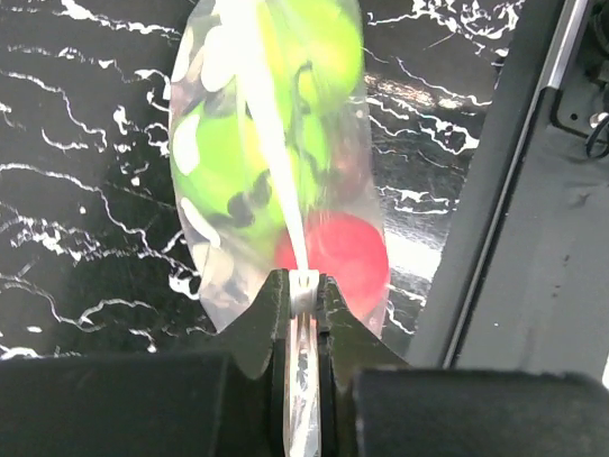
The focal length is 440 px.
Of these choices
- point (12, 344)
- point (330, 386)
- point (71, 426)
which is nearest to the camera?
point (71, 426)

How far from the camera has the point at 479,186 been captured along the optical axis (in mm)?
368

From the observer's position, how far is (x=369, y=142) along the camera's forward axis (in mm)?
365

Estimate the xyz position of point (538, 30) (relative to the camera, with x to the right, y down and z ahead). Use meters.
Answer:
(0.205, -0.173, 0.376)

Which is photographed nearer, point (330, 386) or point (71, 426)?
point (71, 426)

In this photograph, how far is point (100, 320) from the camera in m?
0.352

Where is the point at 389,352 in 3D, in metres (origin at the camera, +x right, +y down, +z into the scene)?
(0.017, 0.024, 0.086)

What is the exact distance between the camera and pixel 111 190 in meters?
0.359

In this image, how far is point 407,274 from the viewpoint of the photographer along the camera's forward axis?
1.179ft

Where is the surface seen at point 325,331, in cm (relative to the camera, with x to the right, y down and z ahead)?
(0.5, 2.3, 9.9)

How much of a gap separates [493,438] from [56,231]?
1.279ft

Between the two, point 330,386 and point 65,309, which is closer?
point 330,386

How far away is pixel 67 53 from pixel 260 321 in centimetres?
36.4

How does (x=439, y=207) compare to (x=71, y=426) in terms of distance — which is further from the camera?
(x=439, y=207)

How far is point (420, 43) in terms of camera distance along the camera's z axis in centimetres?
37.2

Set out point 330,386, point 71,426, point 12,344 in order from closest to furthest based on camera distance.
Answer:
point 71,426, point 330,386, point 12,344

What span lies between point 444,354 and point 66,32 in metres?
0.413

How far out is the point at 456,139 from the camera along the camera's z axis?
367mm

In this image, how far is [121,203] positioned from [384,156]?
22.0 centimetres

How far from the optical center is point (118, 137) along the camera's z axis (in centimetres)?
36.2

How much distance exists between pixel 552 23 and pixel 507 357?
29.2 centimetres

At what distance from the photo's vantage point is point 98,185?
0.359 m

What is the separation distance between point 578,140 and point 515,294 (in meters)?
0.142
